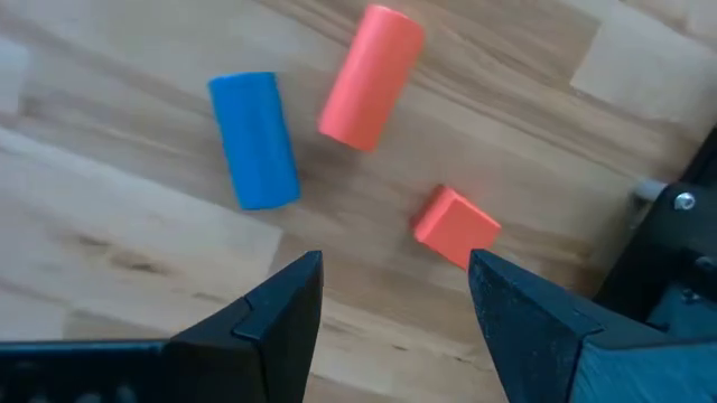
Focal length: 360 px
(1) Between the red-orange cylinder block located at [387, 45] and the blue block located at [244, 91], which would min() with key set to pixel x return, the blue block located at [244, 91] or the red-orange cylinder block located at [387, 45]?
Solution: The blue block.
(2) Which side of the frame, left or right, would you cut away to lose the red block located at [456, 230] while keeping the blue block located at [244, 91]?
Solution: Right.
